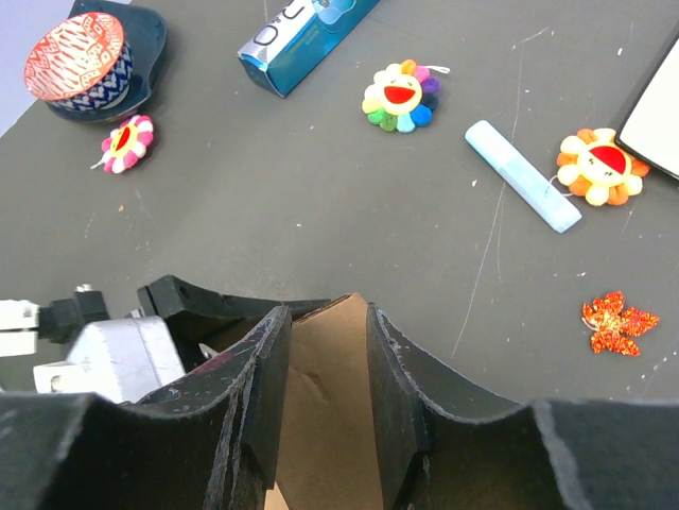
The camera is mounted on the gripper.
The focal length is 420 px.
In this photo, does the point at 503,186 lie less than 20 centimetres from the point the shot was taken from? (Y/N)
N
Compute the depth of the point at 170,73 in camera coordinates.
Approximately 48 centimetres
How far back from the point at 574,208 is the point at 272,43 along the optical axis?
Approximately 8 centimetres
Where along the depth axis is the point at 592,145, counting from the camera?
Approximately 33 centimetres
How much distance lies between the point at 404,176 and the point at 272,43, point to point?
Approximately 19 centimetres
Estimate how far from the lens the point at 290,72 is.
Approximately 42 centimetres
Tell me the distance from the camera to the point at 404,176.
Approximately 38 centimetres
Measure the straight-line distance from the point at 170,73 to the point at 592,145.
Approximately 45 centimetres
